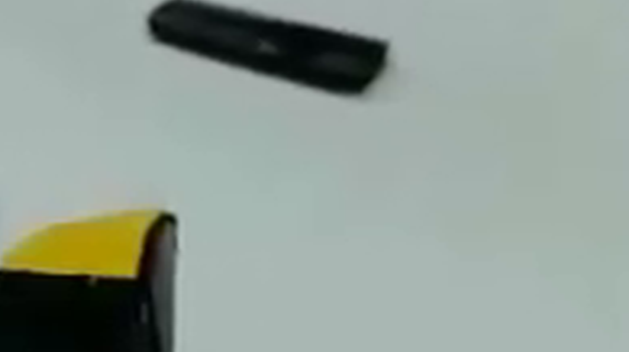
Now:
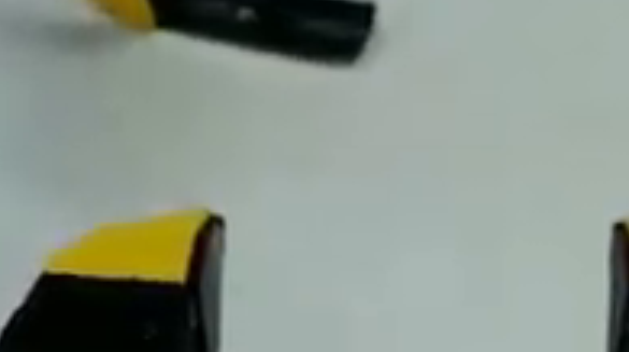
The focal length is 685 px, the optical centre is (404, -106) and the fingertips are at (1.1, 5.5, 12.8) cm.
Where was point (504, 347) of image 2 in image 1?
out of view
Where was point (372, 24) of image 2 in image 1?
[383, 61]
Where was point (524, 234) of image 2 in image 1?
[531, 260]
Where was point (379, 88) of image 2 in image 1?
[386, 124]
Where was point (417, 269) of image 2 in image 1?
[429, 291]
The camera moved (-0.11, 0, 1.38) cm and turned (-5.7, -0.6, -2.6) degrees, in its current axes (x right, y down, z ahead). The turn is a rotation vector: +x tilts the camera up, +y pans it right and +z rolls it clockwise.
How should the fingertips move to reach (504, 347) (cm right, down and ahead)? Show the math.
Same point in image 1: out of view, so can't triangulate
Depth by eye ≈ 18.4 cm
Right of the camera ≈ 3.2 cm
Down from the camera ≈ 14.5 cm
Offset = (right, down, depth) − fingertips = (3.2, 14.5, 18.4) − (1.1, 5.5, 12.8) = (2.1, 9.0, 5.6) cm
Would closing now pinch that exact spot? no
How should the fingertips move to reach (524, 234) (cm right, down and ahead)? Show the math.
Same point in image 1: (531, 260)
Lens distortion: too large to triangulate
Depth by eye ≈ 22.5 cm
Right of the camera ≈ 4.3 cm
Down from the camera ≈ 12.3 cm
Offset = (right, down, depth) − fingertips = (4.3, 12.3, 22.5) − (1.1, 5.5, 12.8) = (3.2, 6.8, 9.7) cm
Would closing now pinch that exact spot? no
